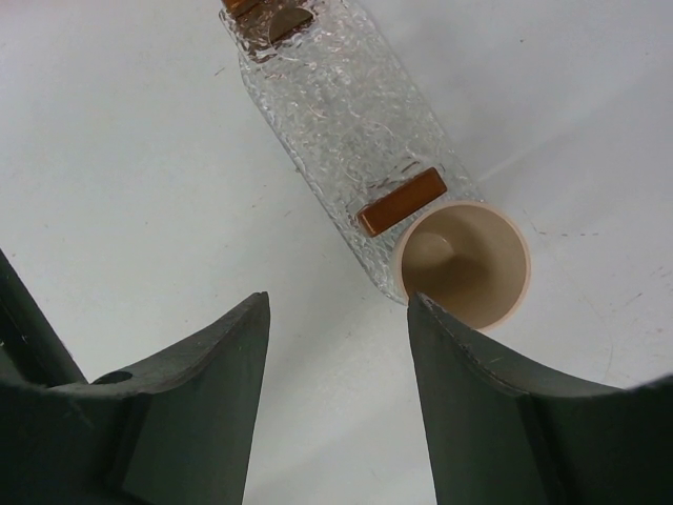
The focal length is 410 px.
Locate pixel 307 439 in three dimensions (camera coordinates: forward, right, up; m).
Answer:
(0.350, -0.029, -0.157)

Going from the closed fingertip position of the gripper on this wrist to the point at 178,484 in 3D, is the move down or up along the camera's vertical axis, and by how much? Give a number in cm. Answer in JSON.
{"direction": "down", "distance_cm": 2.5}

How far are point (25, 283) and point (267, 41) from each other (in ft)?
0.928

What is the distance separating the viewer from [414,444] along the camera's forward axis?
13.80 inches

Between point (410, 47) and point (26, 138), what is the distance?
330mm

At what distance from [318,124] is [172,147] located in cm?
12.3

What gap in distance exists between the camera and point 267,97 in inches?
13.31

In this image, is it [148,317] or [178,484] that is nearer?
[178,484]

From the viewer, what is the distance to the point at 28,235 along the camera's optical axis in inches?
13.50

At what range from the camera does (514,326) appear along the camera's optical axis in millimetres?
348

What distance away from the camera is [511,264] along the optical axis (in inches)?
9.93

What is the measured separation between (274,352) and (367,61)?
0.254 m

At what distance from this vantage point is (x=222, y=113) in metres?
0.341

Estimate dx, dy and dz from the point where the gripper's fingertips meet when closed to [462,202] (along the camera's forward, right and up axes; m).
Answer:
(0.088, 0.071, 0.047)

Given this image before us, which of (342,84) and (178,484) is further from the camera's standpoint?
(342,84)

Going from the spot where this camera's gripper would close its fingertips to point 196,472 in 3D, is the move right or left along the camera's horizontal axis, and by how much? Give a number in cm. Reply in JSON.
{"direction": "left", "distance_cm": 2.6}

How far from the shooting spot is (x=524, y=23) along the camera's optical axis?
0.341 m

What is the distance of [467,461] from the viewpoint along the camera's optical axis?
0.081 metres

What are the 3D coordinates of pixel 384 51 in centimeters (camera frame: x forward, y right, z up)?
(33.9, 3.6, 16.9)

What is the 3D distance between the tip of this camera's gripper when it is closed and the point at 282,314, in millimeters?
205

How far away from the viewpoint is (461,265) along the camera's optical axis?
0.326 m

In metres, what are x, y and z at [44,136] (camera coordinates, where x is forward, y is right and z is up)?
(0.341, -0.249, 0.100)

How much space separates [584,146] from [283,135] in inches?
9.96

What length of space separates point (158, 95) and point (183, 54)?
40 mm

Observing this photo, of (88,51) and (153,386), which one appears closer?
(153,386)
